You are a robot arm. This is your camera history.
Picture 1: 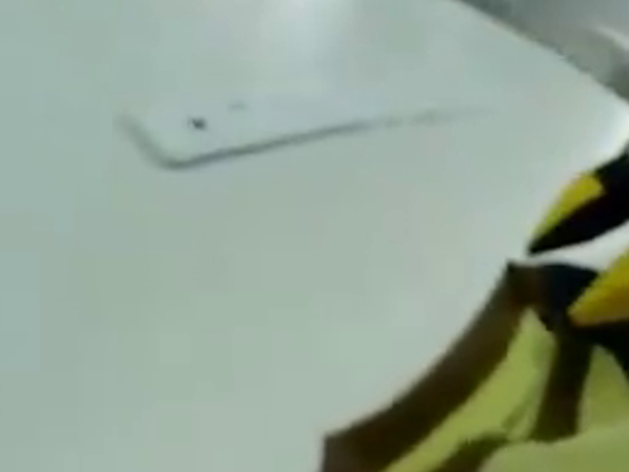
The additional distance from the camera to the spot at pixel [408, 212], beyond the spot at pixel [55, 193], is 6 centimetres.
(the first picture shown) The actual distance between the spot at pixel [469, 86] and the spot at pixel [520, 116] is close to 5 centimetres.
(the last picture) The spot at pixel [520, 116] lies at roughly 44 centimetres from the camera.
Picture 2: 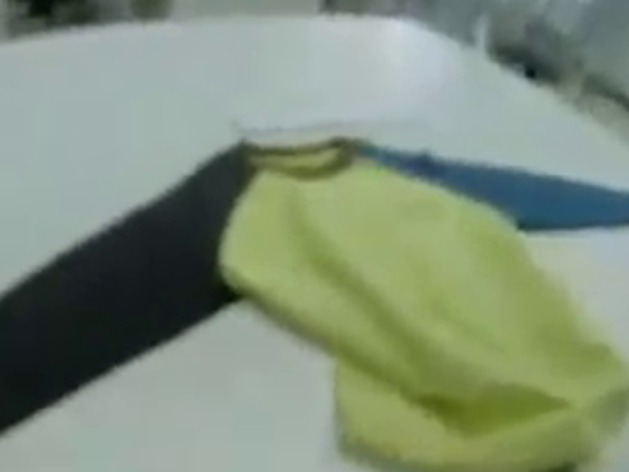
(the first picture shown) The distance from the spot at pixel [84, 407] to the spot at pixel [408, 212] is 18 centimetres.
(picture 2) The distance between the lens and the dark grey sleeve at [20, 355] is 29 centimetres.
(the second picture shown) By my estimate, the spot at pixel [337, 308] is 36 centimetres from the camera.
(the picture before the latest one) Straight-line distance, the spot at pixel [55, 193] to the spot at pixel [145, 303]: 7 centimetres.
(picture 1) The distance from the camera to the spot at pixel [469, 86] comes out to 45 centimetres.
